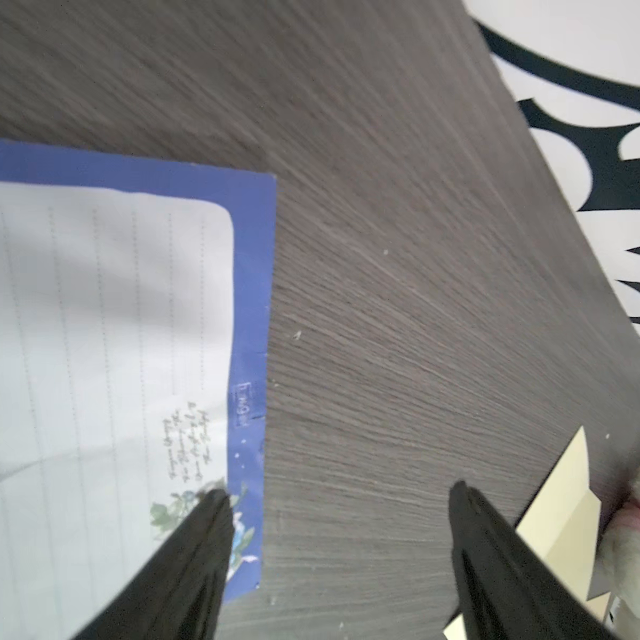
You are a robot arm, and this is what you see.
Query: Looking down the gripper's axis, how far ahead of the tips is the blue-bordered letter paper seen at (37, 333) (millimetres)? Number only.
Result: 19
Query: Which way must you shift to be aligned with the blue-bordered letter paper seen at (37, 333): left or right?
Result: left
